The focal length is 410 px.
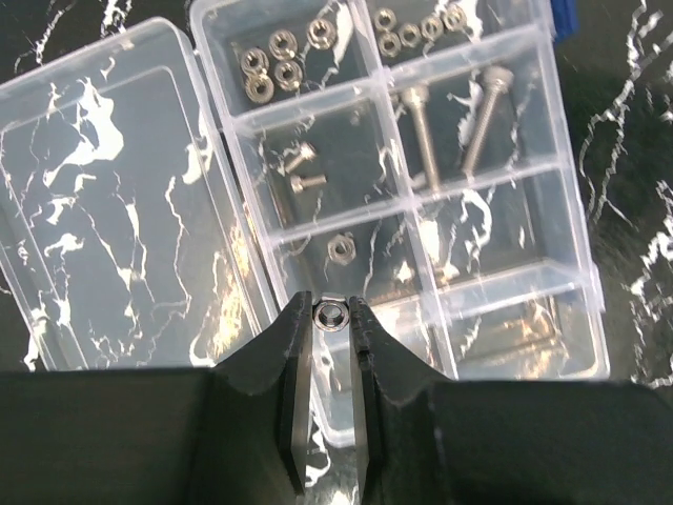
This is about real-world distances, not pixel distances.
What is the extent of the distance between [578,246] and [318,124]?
130 millimetres

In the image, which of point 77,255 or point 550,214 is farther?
point 77,255

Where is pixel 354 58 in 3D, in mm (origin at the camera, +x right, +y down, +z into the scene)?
(8, -94, 194)

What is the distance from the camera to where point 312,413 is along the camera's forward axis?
0.743ft

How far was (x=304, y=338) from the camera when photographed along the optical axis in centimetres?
10.9

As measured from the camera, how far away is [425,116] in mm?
196

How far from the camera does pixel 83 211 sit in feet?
0.695

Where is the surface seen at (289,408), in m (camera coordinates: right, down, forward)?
(-0.009, 0.029, 0.079)

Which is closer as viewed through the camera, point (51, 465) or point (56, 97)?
point (51, 465)

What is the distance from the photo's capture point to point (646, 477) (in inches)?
1.15

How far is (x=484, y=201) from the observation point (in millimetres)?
204

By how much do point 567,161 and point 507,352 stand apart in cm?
10.4

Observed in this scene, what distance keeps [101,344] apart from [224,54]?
0.167m

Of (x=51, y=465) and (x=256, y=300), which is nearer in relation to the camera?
(x=51, y=465)

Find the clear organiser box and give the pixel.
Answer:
(514,226)

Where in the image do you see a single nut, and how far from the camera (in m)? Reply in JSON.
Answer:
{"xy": [340, 246], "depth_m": 0.210}

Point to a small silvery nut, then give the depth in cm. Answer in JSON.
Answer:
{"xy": [330, 316], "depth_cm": 15.2}

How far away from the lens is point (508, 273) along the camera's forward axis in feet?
0.690

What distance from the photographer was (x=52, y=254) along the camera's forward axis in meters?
0.217

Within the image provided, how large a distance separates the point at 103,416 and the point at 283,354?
61mm
